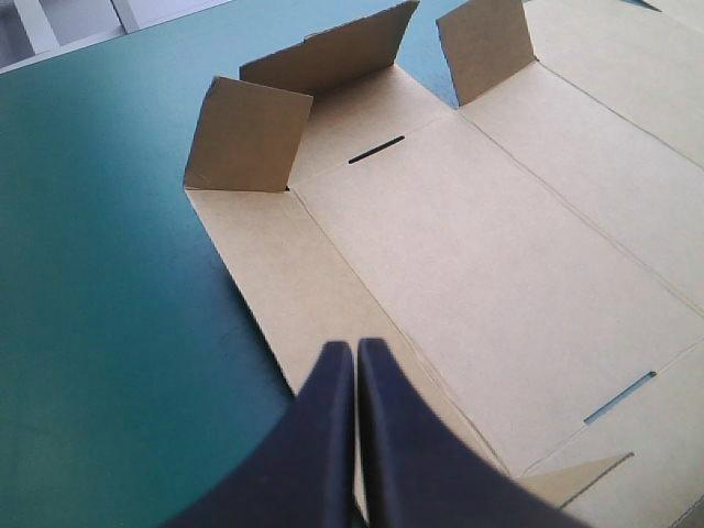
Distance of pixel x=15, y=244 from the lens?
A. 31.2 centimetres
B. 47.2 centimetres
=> B. 47.2 centimetres
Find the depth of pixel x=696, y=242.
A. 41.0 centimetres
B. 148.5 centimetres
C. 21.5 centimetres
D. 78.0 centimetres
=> A. 41.0 centimetres
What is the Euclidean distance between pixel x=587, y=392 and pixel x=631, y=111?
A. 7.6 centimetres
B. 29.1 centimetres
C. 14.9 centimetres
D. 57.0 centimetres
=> B. 29.1 centimetres
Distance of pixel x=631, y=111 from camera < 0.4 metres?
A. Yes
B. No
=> B. No
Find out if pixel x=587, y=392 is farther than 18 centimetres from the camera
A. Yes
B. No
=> A. Yes
